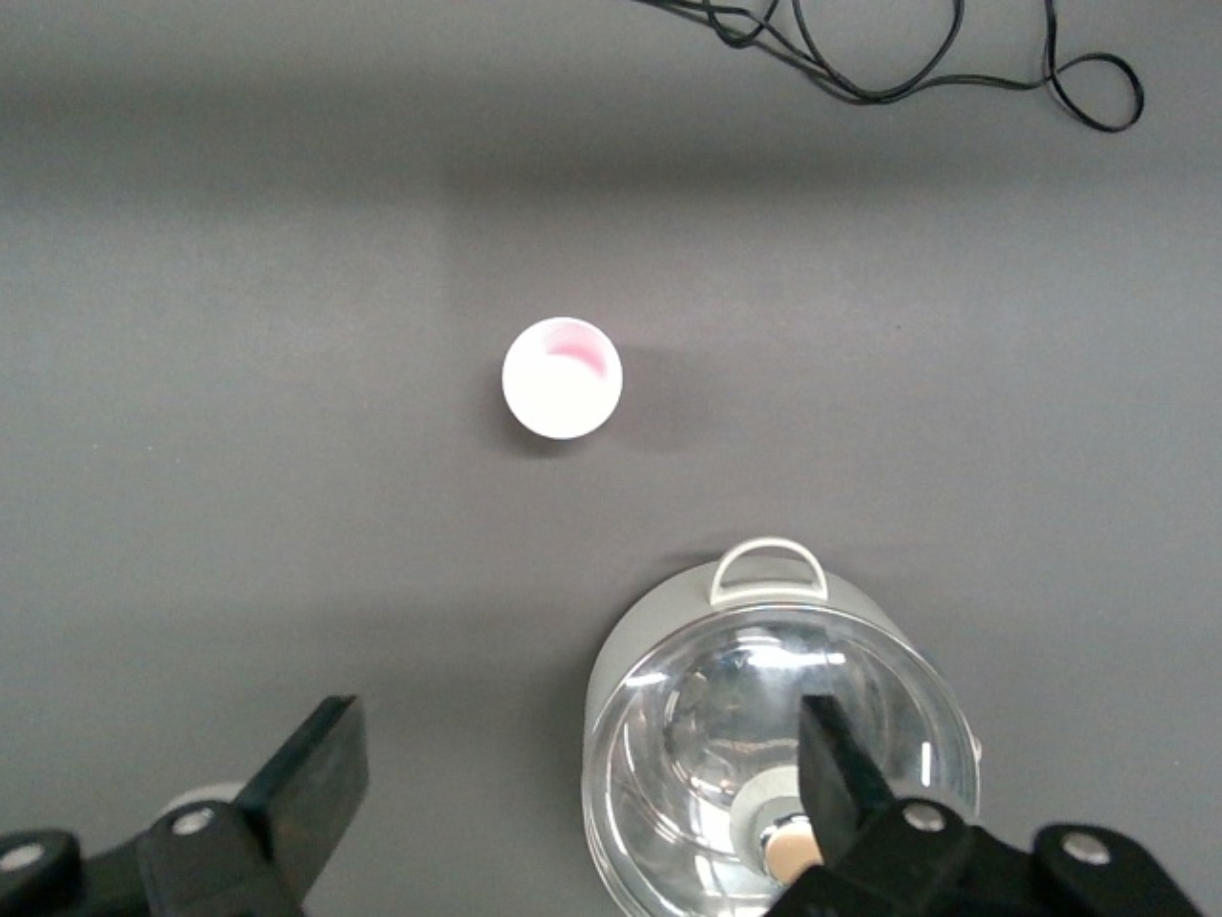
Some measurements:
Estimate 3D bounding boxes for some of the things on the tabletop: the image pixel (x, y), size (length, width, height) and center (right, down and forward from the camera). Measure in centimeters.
- white cup: [562, 377]; [8.0, 7.6, 5.6]; [-3.3, -5.7, 52.7] cm

